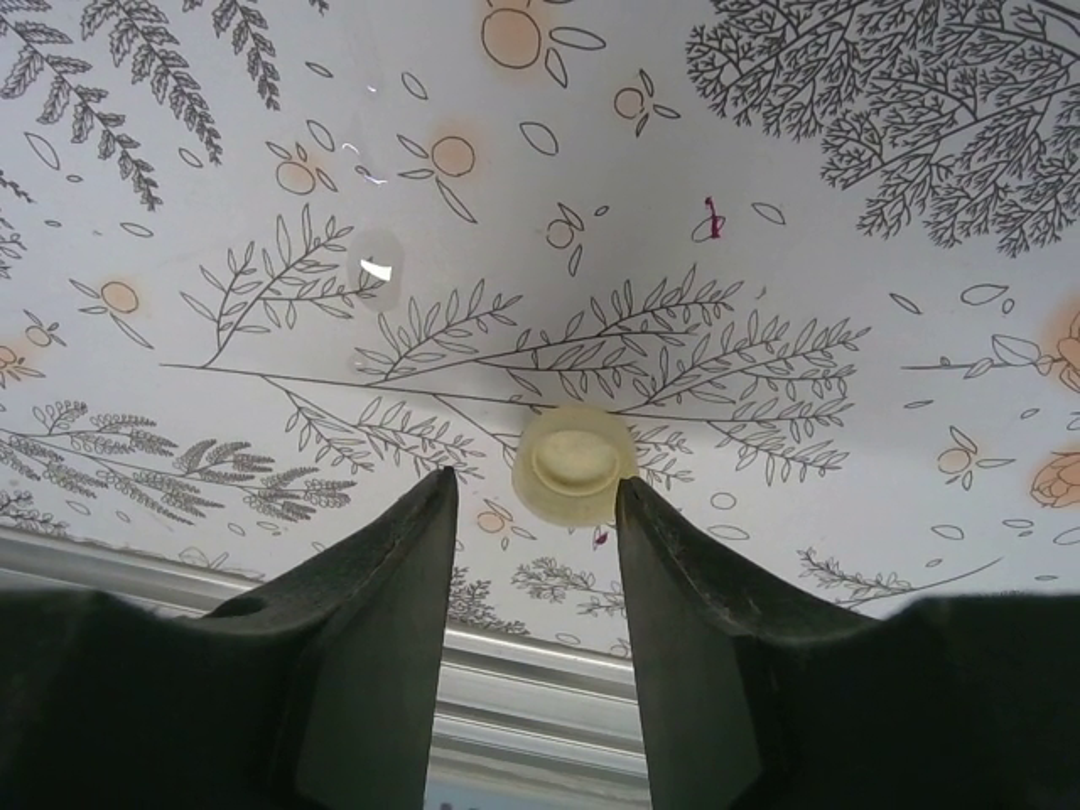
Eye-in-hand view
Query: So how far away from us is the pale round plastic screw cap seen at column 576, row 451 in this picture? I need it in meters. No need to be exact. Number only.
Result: 0.16
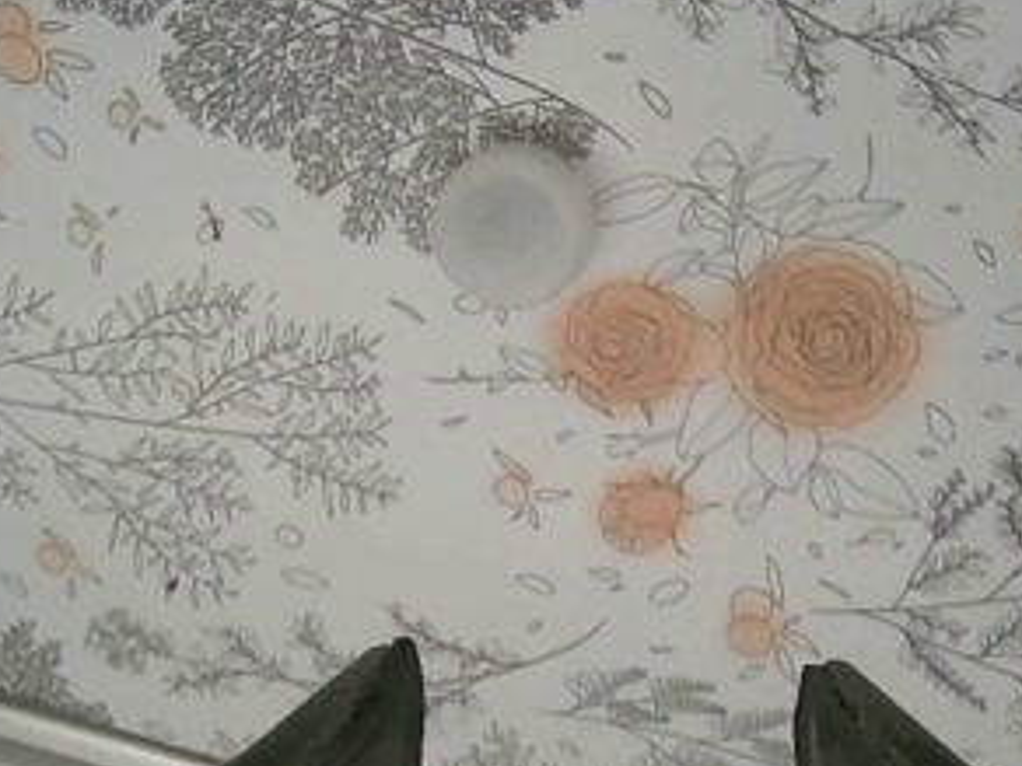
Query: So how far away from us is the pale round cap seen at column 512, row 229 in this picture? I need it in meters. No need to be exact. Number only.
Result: 0.28
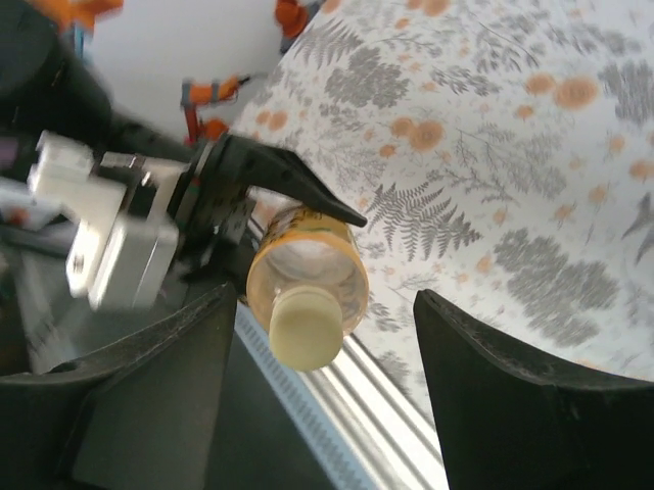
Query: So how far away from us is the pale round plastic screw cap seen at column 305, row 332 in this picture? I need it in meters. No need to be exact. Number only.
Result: 0.16
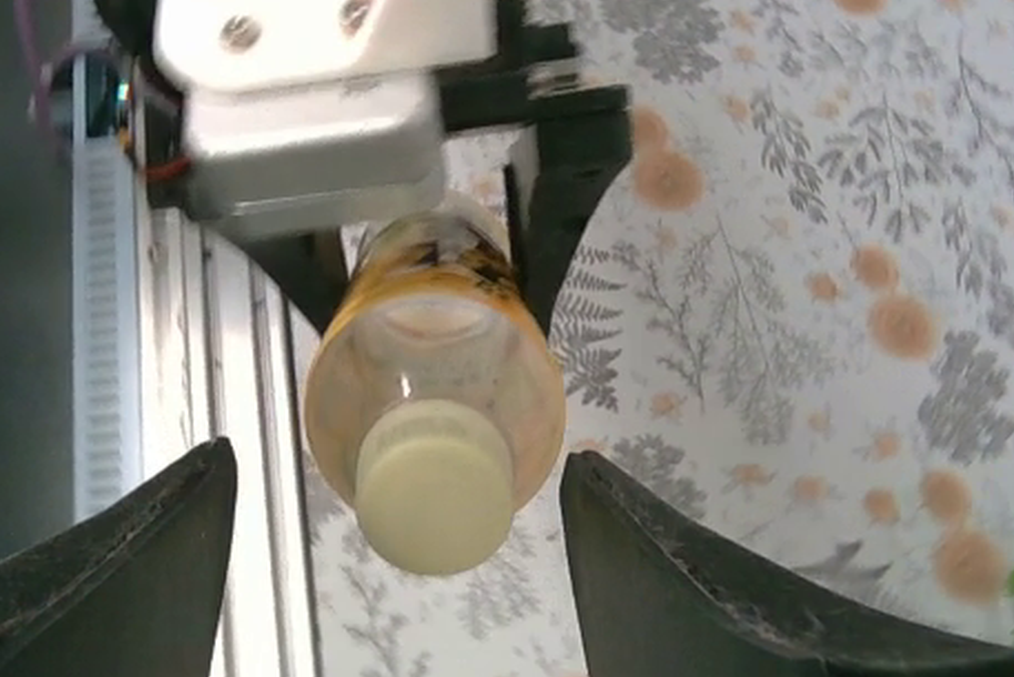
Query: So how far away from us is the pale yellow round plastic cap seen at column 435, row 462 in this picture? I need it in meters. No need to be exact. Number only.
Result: 0.16
